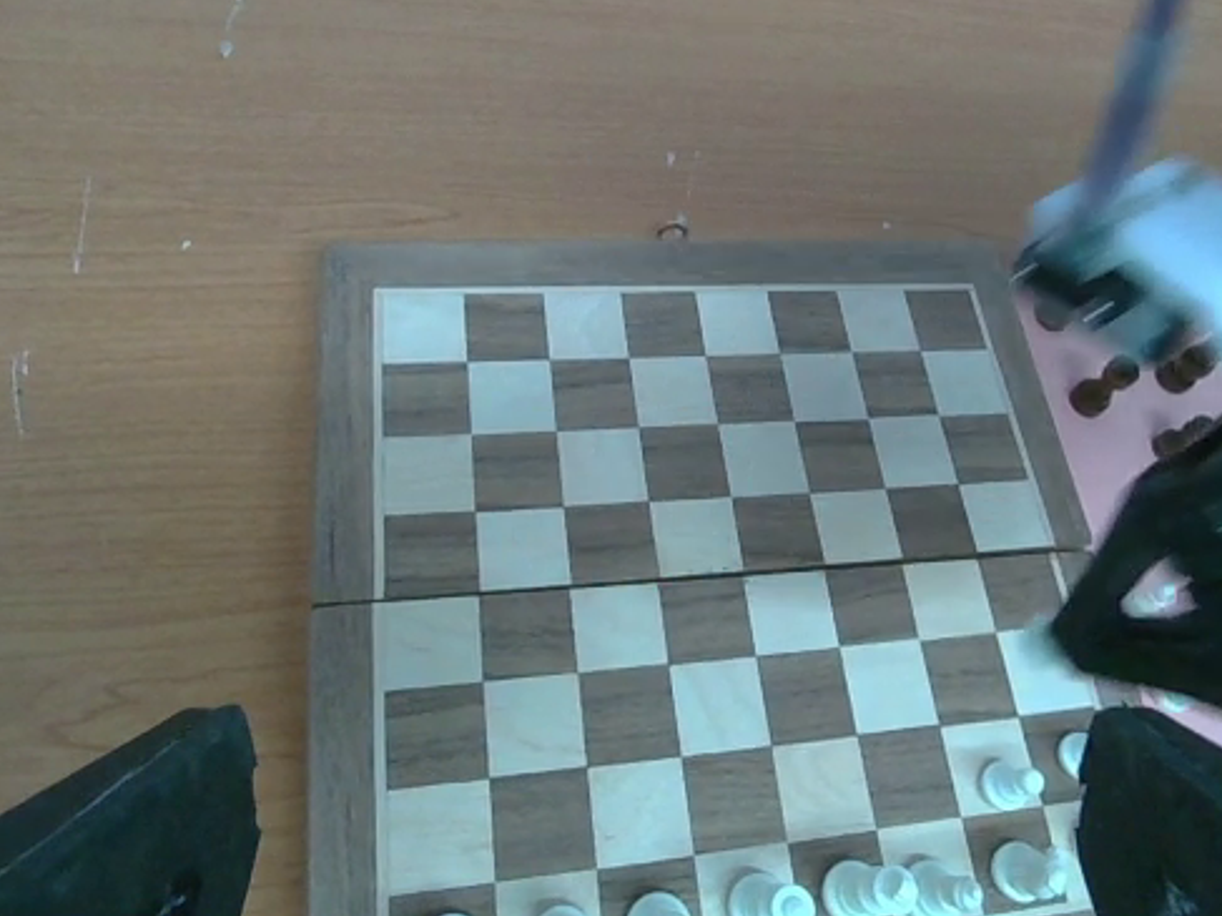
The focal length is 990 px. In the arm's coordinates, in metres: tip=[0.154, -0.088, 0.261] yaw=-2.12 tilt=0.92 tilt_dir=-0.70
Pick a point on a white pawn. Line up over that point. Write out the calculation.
White pawn: pixel (769, 907)
Spot straight below the gripper: (523, 869)
Error right in the image ≈ 0.067 m
Error up in the image ≈ -0.010 m
Image right, in the arm's axes = (cos(yaw), sin(yaw)) = (cos(-2.12), sin(-2.12)) = (-0.522, -0.853)
Image up, in the arm's axes = (-sin(yaw), cos(yaw)) = (0.853, -0.522)
Move = error right · image right + error up · image up = 0.067 · (-0.522, -0.853) + (-0.010) · (0.853, -0.522) = (-0.044, -0.052) m
New position = tip + move = (0.154, -0.088) + (-0.044, -0.052) = (0.110, -0.140) m
Length of the move = √((-0.044)² + (-0.052)²) = 0.068 m
Lined up to begin with (within 0.02 m)? 0.068 ≥ 0.02, so no
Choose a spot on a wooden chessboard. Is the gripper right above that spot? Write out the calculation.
Wooden chessboard: pixel (698, 530)
Spot straight below the gripper: (523, 869)
Error right in the image ≈ 0.055 m
Error up in the image ≈ 0.112 m
Image right, in the arm's axes = (cos(yaw), sin(yaw)) = (cos(-2.12), sin(-2.12)) = (-0.522, -0.853)
Image up, in the arm's axes = (-sin(yaw), cos(yaw)) = (0.853, -0.522)
Move = error right · image right + error up · image up = 0.055 · (-0.522, -0.853) + 0.112 · (0.853, -0.522) = (0.067, -0.105) m
New position = tip + move = (0.154, -0.088) + (0.067, -0.105) = (0.221, -0.193) m
Length of the move = √(0.067² + (-0.105)²) = 0.125 m
Lined up (within 0.02 m)? 0.125 ≥ 0.02, so no
